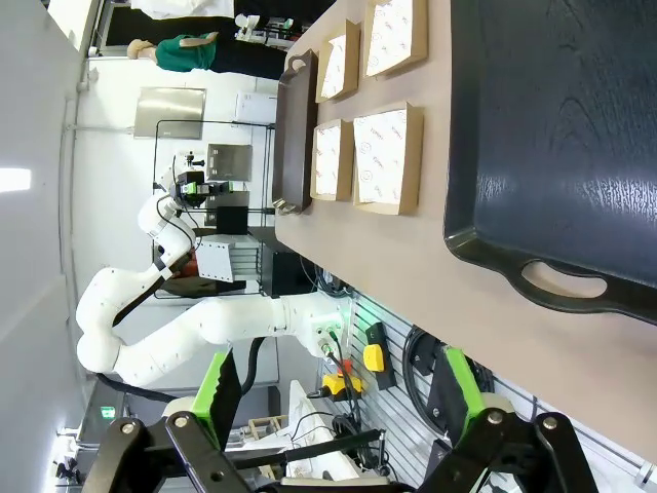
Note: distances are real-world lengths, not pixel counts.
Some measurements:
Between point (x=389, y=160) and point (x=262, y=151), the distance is 3.9m.
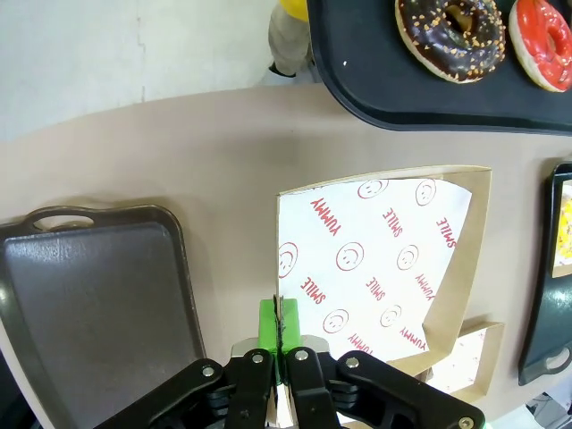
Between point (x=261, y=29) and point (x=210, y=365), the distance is 1.2m.
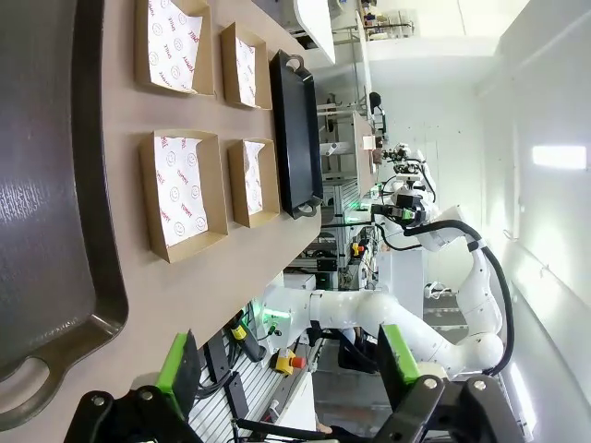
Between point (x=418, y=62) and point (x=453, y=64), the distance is 0.5m.
